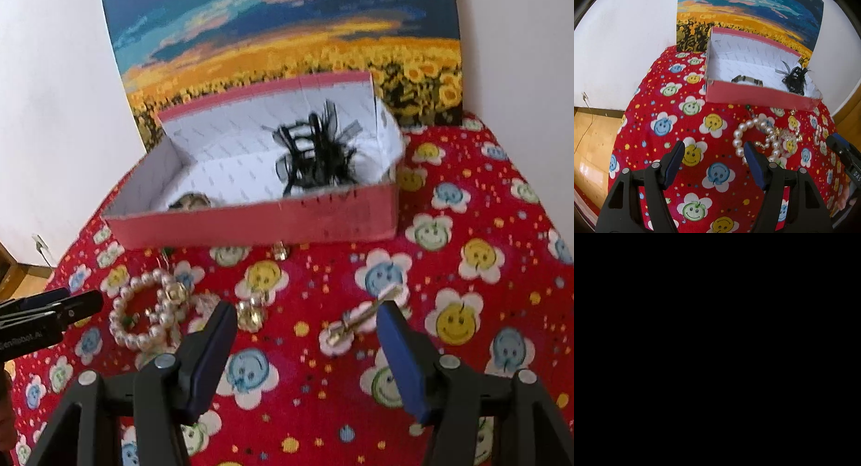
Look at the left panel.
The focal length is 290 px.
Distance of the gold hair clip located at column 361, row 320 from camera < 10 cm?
No
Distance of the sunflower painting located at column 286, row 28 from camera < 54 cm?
Yes
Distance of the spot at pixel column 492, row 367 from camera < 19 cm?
Yes
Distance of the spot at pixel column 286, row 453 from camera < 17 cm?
Yes
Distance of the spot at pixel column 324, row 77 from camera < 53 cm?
Yes
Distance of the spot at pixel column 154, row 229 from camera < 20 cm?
No
